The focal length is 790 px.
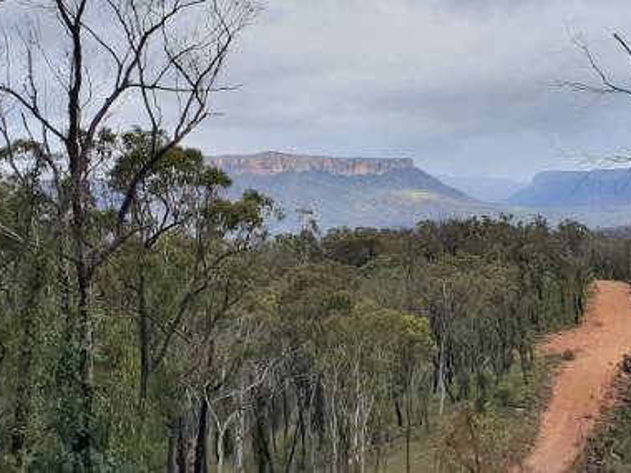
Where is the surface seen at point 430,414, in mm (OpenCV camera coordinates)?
(4076, 6277, 27705)

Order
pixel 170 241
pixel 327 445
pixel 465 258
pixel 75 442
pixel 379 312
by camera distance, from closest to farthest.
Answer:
pixel 75 442 → pixel 170 241 → pixel 379 312 → pixel 327 445 → pixel 465 258

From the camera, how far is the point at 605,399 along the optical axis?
25.9 meters

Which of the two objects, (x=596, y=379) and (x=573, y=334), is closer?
(x=596, y=379)

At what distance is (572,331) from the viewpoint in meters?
36.3

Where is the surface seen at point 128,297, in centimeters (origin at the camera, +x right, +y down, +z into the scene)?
(-354, 117, 1543)

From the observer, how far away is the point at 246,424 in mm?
23305

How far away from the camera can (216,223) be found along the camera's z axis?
48.0ft

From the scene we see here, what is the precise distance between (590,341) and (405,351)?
14.8 metres

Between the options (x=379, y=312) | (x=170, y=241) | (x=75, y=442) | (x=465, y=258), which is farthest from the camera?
(x=465, y=258)

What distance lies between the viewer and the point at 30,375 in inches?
425

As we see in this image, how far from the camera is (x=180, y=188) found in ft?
47.0

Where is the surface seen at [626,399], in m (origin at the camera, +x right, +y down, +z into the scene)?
(10.33, 5.42, 25.53)

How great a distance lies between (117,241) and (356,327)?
10484mm

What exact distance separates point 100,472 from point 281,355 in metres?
10.3

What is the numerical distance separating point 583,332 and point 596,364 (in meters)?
5.98

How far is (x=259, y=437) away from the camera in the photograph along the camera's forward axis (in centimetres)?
2087

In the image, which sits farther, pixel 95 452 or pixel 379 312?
pixel 379 312

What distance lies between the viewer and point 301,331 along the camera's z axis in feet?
66.7

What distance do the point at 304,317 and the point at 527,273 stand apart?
17866 millimetres

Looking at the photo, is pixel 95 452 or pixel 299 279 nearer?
pixel 95 452

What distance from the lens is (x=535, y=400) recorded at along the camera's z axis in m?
25.8

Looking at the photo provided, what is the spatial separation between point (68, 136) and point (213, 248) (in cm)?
556
